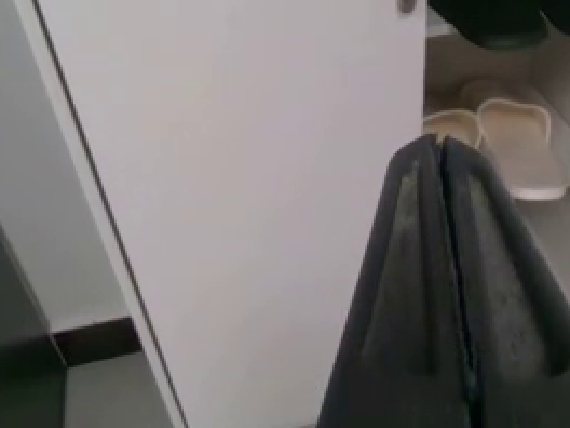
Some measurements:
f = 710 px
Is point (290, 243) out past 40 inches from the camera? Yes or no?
no
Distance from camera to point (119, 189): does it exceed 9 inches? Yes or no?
yes
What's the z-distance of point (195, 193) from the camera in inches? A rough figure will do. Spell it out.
twenty inches
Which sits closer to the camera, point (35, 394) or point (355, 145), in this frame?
point (355, 145)
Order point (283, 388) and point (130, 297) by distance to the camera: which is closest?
point (130, 297)
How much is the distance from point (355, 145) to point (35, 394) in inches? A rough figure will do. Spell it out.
nineteen inches
